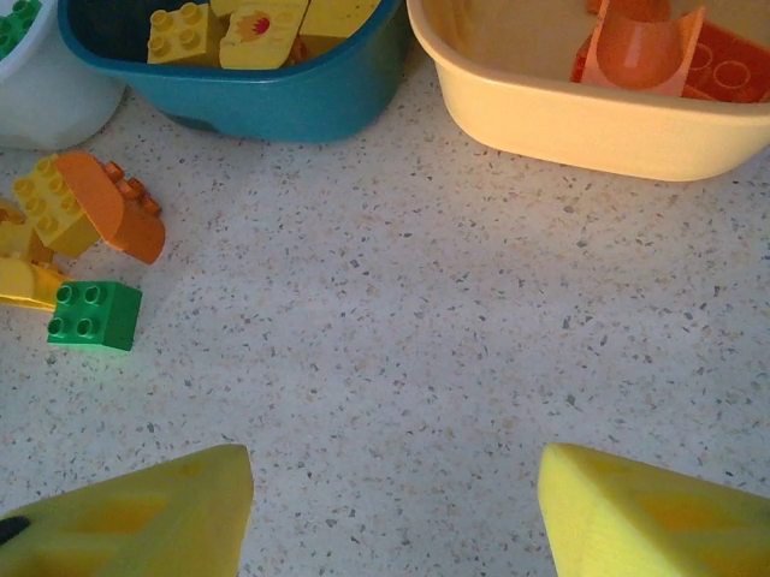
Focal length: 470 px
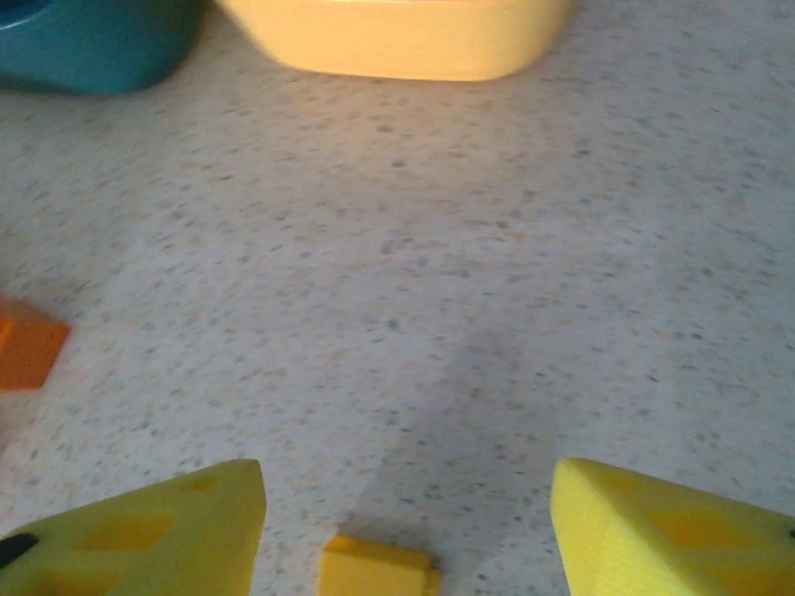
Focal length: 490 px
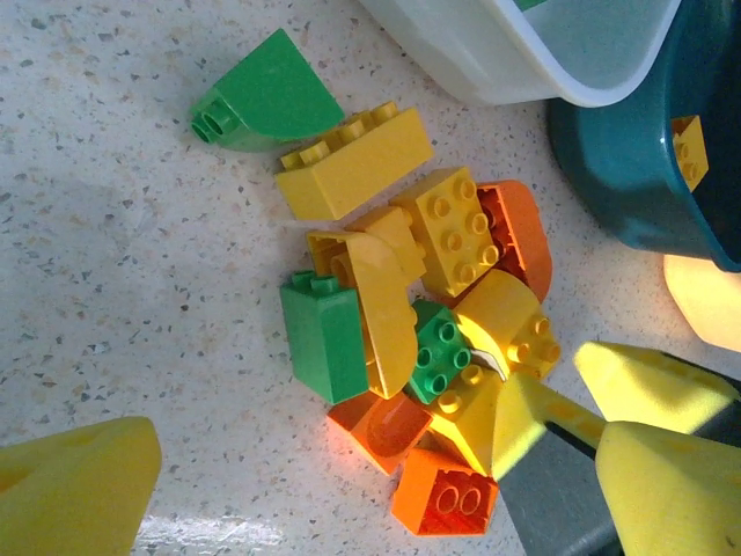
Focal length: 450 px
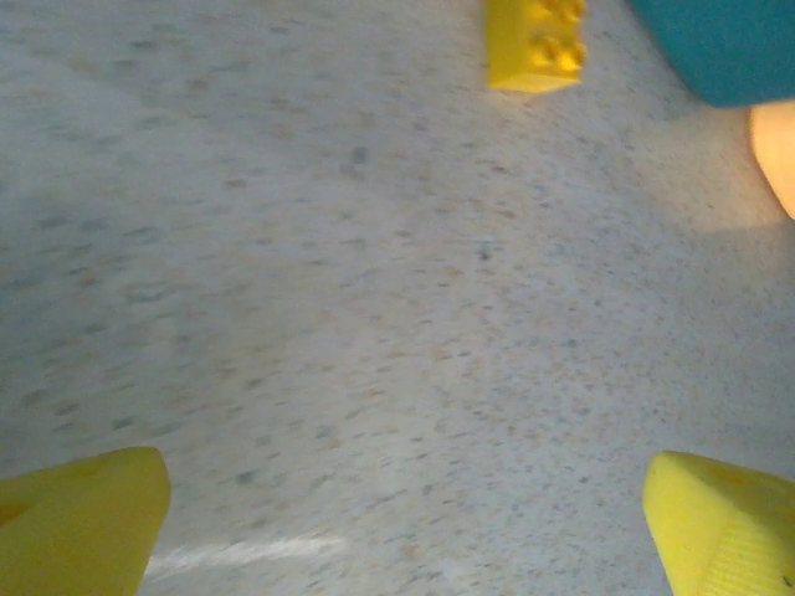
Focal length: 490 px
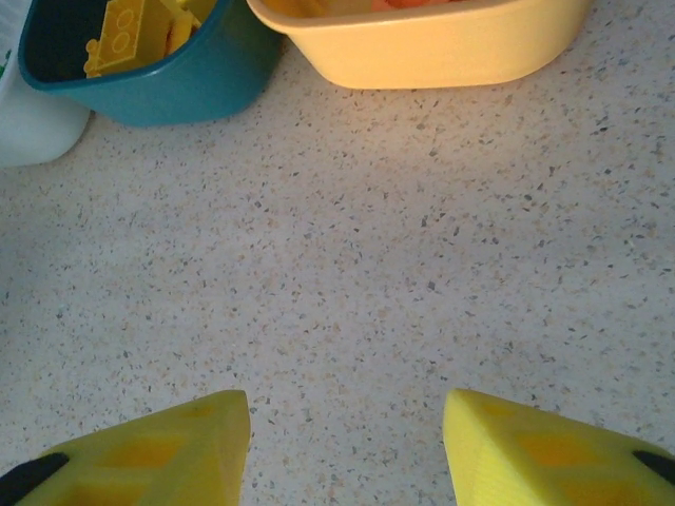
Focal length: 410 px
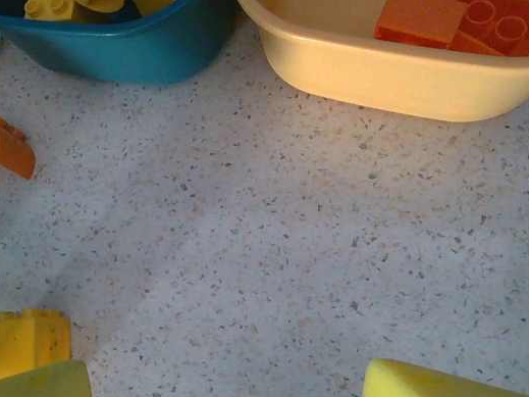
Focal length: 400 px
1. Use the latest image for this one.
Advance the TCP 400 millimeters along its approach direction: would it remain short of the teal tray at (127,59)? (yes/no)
no
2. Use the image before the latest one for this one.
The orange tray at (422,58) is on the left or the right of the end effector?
right
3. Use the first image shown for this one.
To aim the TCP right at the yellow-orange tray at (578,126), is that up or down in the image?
up
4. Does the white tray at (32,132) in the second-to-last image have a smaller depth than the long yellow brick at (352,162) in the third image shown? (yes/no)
no
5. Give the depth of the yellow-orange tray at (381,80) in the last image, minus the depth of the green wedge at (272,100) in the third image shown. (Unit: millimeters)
44
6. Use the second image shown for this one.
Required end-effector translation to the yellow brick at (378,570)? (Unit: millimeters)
9 to the left; 88 down; 43 forward
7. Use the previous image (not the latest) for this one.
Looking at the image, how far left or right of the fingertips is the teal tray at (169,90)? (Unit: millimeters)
95 to the left
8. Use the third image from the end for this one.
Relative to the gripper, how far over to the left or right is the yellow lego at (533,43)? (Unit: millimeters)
43 to the right
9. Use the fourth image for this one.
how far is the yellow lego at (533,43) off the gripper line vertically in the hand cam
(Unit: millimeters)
75 up
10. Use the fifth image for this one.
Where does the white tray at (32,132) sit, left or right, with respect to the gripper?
left
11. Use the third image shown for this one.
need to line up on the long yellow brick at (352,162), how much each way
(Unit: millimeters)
9 to the left; 39 up
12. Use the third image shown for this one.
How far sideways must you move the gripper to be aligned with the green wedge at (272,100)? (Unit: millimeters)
31 to the left
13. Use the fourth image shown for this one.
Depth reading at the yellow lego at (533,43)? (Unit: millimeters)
165
